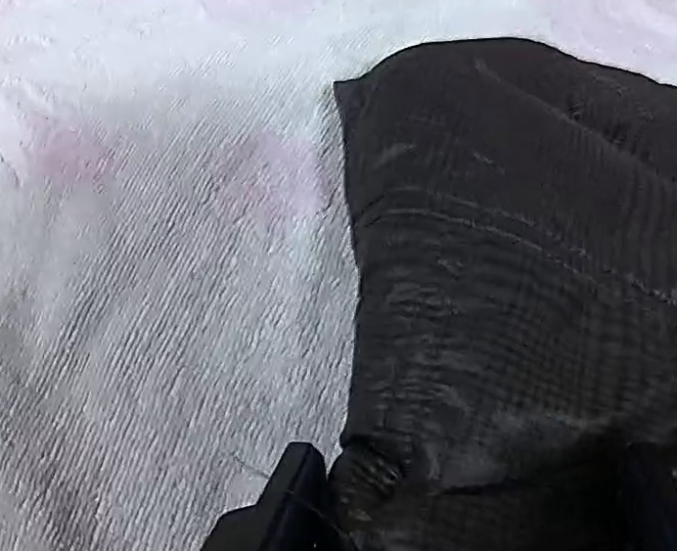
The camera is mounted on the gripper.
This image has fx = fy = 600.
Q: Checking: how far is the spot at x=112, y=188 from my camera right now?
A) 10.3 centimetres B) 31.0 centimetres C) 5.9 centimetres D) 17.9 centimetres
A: D
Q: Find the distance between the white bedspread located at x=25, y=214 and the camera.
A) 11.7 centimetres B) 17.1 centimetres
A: B
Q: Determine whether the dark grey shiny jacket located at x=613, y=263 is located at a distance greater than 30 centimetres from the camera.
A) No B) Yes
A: A
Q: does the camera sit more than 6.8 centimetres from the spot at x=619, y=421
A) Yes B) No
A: A
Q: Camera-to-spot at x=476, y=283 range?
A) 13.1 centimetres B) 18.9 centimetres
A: A
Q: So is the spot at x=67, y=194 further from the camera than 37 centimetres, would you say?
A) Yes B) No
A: B
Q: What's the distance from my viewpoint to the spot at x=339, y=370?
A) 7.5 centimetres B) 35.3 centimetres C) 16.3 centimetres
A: C
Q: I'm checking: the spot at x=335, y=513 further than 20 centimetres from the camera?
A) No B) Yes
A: A
